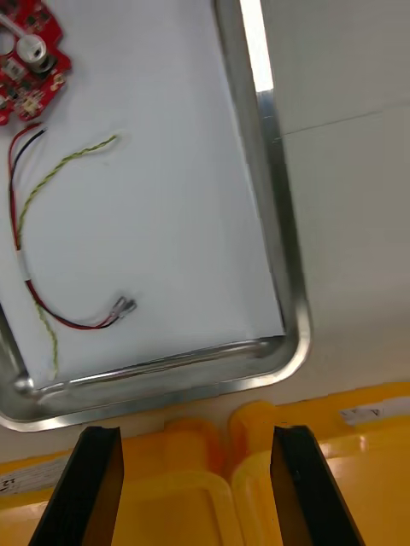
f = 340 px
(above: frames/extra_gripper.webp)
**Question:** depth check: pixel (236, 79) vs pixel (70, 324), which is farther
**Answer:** Pixel (70, 324)

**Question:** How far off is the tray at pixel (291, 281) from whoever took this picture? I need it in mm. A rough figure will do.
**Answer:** 236 mm

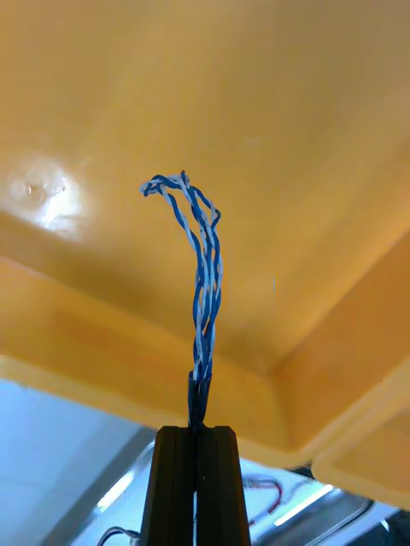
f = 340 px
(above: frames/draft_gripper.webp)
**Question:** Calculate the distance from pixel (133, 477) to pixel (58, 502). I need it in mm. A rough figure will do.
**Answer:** 88 mm

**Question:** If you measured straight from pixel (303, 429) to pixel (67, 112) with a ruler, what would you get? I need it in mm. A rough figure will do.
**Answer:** 234 mm

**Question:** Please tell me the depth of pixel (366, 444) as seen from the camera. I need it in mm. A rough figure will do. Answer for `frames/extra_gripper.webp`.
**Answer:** 225 mm

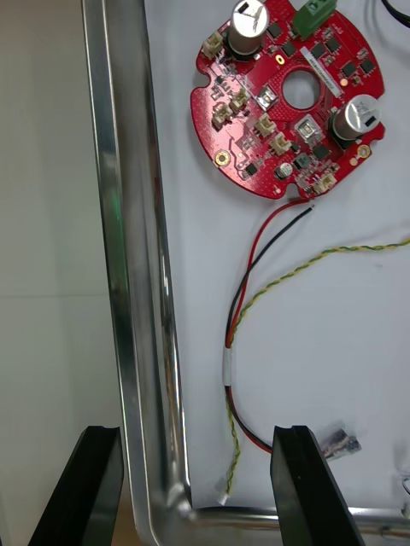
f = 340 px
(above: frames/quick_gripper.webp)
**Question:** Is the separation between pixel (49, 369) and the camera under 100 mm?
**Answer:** Nope

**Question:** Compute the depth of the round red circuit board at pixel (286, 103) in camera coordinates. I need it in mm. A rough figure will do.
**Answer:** 158 mm

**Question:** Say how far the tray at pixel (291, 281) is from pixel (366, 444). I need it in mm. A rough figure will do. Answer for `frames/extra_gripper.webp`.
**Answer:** 120 mm

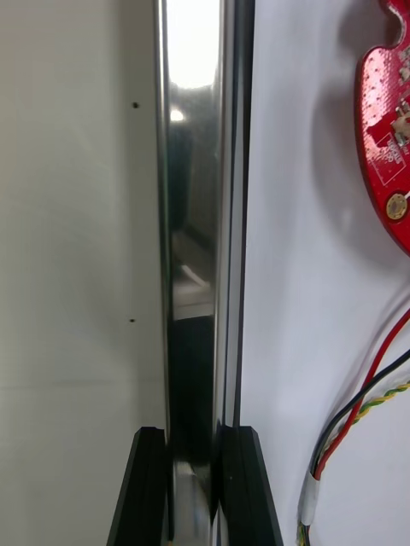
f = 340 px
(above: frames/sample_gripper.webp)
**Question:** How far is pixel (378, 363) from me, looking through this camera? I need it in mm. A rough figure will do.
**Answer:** 150 mm

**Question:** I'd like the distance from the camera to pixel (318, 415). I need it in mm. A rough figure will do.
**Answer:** 157 mm

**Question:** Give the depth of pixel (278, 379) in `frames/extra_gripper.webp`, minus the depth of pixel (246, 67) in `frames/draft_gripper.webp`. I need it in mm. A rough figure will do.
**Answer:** 89 mm

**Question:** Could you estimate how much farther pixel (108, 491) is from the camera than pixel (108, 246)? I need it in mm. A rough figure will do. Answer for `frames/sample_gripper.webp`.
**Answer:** 36 mm

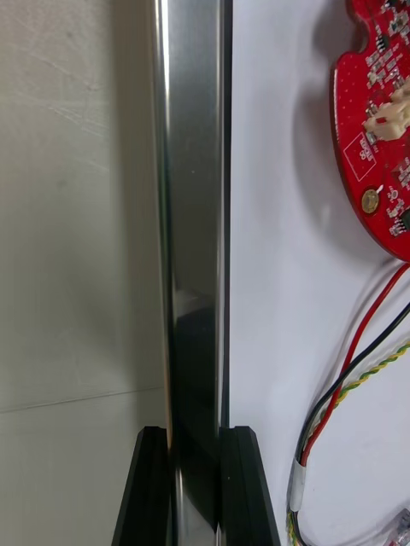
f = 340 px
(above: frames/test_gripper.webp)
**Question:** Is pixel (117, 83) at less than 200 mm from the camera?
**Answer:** Yep

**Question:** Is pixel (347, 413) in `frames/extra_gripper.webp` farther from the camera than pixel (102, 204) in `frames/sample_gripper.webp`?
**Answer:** Yep

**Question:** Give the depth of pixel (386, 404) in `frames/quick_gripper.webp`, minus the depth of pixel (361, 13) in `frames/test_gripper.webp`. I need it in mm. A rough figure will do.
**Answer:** 102 mm

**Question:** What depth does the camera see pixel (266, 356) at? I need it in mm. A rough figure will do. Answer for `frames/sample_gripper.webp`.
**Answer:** 144 mm

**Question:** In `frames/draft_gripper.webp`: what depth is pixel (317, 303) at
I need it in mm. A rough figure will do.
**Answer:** 240 mm

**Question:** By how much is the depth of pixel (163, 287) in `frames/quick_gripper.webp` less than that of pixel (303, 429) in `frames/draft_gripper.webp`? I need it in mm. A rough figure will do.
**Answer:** 31 mm

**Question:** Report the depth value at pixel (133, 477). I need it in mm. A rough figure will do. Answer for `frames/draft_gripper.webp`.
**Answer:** 320 mm

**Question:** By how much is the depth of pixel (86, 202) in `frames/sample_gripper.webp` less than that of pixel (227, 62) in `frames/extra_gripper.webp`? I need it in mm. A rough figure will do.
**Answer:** 111 mm

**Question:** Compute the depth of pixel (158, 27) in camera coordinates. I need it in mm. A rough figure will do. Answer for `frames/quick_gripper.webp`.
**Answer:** 163 mm

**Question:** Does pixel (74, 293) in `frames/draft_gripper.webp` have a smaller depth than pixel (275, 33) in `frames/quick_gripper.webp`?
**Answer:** Nope

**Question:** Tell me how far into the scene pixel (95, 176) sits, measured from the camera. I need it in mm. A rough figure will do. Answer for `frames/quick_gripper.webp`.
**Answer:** 186 mm

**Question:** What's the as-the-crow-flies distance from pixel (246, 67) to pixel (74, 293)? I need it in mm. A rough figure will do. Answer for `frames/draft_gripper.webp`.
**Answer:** 161 mm

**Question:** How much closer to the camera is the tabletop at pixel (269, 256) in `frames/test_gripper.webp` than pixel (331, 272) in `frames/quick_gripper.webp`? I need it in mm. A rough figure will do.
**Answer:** 64 mm

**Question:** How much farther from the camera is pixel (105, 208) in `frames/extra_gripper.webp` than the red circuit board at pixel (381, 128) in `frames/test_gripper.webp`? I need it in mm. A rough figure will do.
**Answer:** 146 mm

